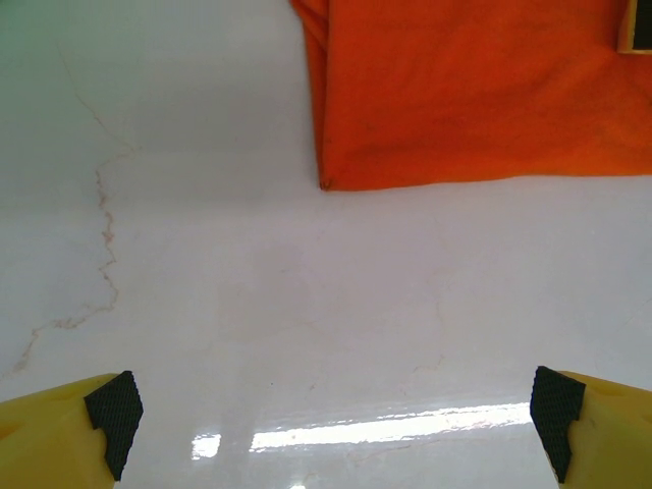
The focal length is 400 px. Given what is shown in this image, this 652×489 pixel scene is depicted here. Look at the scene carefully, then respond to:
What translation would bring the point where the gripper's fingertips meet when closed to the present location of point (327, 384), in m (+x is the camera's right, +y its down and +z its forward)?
(-0.001, 0.055, 0.163)

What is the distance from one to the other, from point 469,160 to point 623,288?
148 mm

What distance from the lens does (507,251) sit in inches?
10.78

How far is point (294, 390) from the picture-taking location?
25.4 centimetres

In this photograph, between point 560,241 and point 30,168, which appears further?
point 560,241

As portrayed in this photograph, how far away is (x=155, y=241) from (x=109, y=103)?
0.298 feet

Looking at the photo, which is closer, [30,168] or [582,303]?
[30,168]

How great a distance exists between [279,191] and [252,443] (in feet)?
0.526

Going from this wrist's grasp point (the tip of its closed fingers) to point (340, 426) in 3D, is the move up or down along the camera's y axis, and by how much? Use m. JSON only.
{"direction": "down", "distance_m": 0.082}

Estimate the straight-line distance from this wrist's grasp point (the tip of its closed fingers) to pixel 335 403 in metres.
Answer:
0.177

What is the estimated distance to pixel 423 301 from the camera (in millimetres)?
266

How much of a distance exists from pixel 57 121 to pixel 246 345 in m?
0.180

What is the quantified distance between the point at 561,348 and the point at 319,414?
0.173 meters

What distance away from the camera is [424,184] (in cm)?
26.6

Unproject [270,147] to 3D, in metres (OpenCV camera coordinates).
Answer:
(-0.036, -0.062, 0.257)

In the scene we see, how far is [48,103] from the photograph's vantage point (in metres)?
0.243

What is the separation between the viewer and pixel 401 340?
0.263m

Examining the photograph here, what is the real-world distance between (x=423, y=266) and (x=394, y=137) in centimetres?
8.7

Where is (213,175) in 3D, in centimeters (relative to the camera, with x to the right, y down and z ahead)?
(-7.1, -4.3, 25.3)

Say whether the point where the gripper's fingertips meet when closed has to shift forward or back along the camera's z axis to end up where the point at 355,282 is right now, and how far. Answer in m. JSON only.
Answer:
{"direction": "forward", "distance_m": 0.167}

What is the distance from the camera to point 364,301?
261 millimetres

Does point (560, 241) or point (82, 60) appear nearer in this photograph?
point (82, 60)

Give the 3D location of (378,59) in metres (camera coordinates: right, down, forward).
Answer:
(0.034, -0.120, 0.259)

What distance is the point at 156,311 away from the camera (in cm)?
24.6

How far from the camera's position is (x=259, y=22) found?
0.259 m
